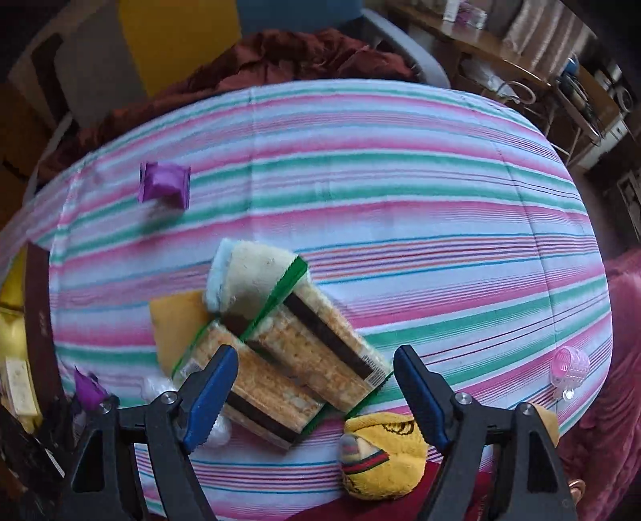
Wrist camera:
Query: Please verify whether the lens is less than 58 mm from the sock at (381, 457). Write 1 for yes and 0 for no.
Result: 0
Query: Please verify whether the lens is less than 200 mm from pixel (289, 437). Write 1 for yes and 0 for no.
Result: 1
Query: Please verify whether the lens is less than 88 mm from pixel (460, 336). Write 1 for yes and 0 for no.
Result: 0
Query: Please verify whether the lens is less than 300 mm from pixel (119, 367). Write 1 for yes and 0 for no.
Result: 1
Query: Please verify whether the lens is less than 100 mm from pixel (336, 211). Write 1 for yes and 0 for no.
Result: 0
